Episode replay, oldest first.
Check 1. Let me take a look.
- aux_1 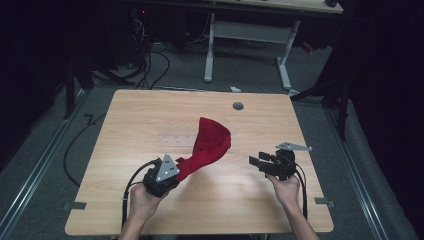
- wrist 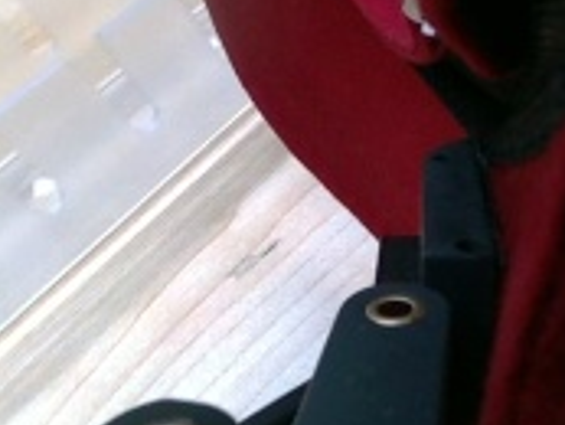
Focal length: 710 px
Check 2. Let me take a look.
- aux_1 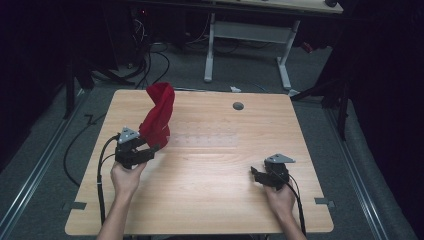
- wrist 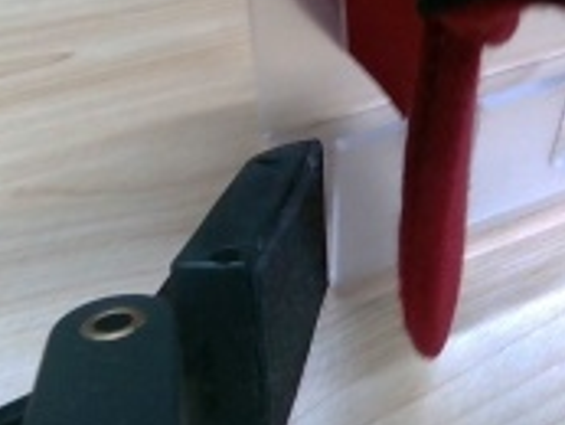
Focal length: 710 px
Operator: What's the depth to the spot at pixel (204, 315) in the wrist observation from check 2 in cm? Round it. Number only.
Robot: 8
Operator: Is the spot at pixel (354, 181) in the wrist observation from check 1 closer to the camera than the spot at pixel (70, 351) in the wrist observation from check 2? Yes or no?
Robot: No.
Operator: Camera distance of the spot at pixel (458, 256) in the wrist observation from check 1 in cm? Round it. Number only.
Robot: 8
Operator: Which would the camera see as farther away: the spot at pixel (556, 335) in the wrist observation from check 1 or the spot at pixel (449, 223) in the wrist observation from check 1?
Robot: spot at pixel (449, 223) in the wrist observation from check 1
